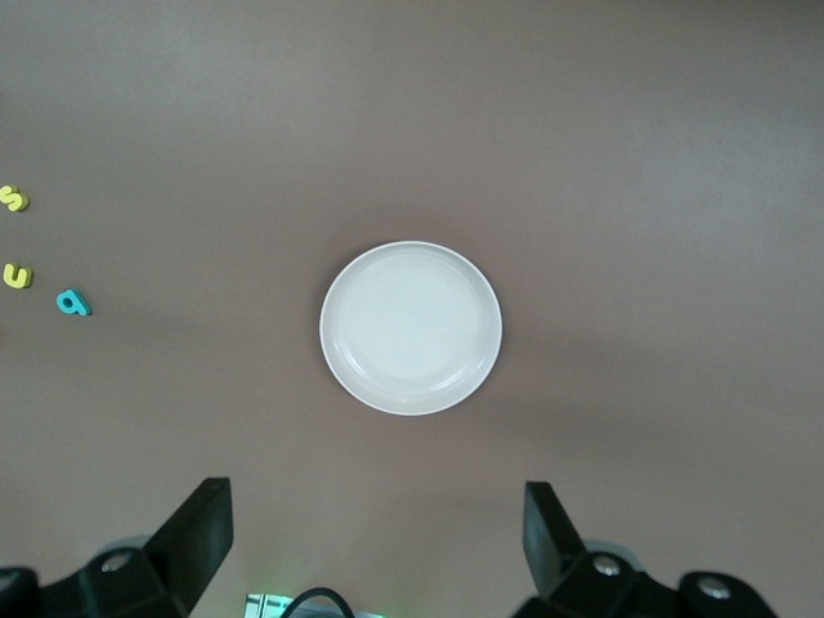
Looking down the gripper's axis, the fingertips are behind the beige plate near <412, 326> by 401 millimeters.
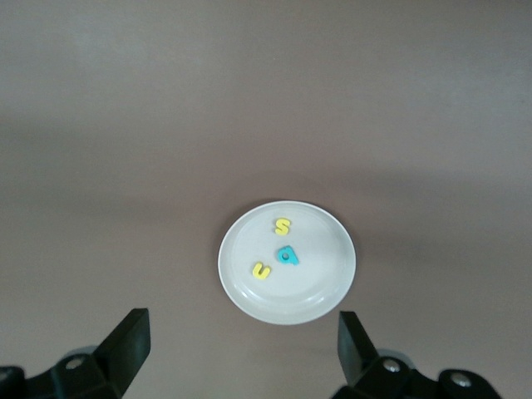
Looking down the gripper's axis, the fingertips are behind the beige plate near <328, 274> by 313 millimeters.
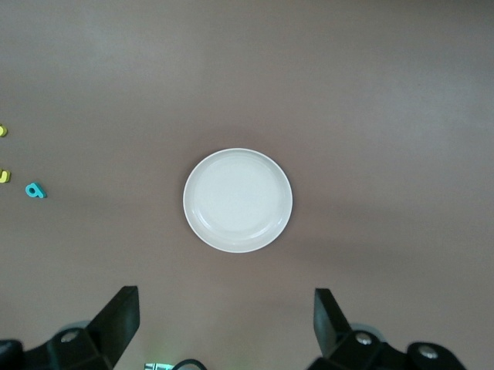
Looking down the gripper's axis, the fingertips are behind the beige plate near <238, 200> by 400 millimeters.
